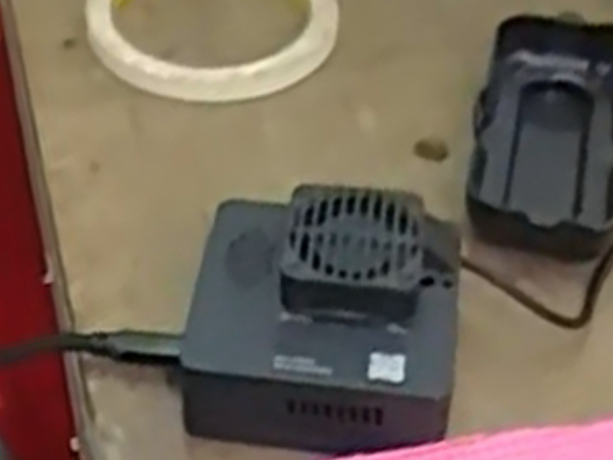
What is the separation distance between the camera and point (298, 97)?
53.5 centimetres

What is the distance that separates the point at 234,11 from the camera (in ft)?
1.856

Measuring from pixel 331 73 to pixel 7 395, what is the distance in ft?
2.125

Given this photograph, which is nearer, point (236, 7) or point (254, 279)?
point (254, 279)

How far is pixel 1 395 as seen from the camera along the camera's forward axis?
111.0 centimetres

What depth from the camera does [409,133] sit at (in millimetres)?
527

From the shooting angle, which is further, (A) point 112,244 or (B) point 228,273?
(A) point 112,244

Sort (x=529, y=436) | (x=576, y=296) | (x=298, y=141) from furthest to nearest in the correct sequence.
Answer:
(x=298, y=141) → (x=576, y=296) → (x=529, y=436)

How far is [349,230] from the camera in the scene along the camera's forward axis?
42.4 cm

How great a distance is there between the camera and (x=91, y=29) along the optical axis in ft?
1.775

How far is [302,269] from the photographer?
16.20 inches

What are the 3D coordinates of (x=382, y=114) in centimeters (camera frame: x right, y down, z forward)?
(2.8, -4.3, 53.0)

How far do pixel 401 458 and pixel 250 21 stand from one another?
0.217m

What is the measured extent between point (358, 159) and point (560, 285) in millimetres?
92

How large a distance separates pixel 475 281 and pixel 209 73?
0.458 ft

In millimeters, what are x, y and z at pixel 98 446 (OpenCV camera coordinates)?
(-61, 64, 417)

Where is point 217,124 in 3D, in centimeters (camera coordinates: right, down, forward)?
(-3.3, -3.9, 52.4)

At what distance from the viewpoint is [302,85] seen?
0.538 meters

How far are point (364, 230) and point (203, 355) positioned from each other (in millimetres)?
61

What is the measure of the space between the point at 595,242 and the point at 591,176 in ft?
0.159

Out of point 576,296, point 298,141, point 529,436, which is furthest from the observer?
point 298,141

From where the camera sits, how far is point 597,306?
18.40 inches

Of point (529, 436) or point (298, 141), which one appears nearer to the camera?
point (529, 436)
